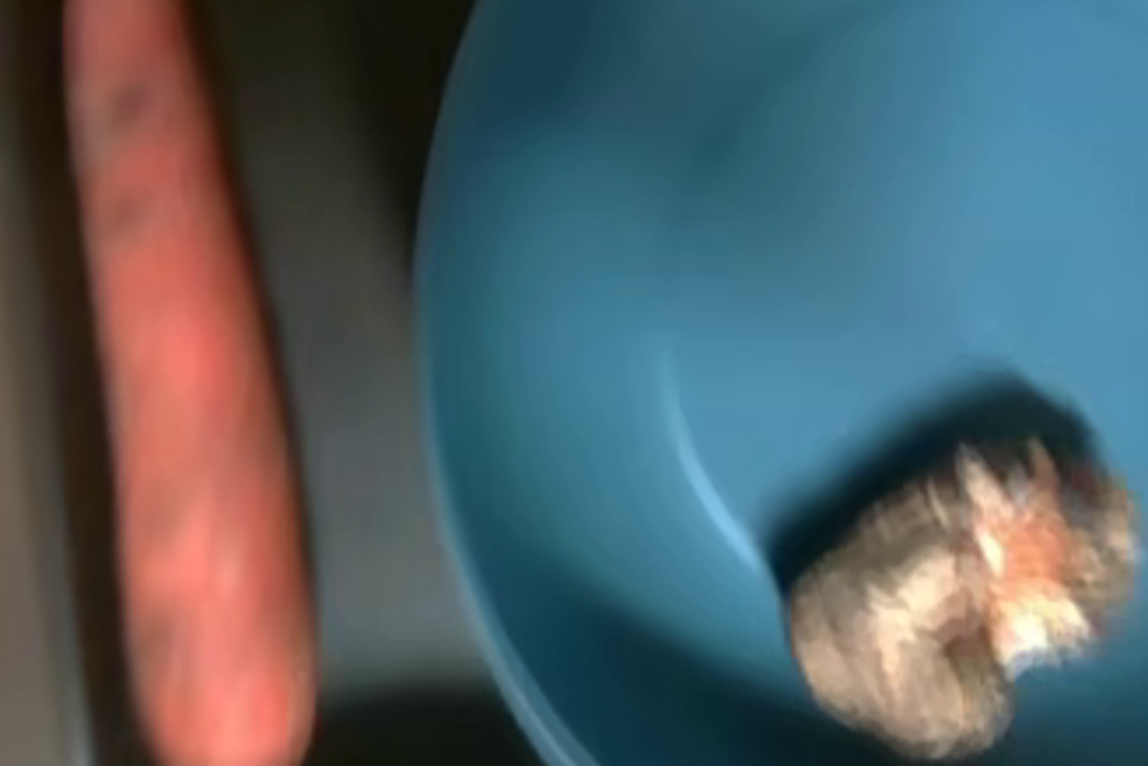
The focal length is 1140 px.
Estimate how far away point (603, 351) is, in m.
0.19
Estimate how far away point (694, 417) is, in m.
0.20
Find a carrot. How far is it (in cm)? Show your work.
Location: (218, 631)
Edge pixels: (104, 356), (268, 338)
Size in the image = sqrt((268 - 104)^2 + (356 - 338)^2) = 165 px
Physical size: about 2.5 cm
Distance from the camera = focal length * physical size / size in the image = 1140 * 2.5 / 165 = 17.3 cm
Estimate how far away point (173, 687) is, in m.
0.18
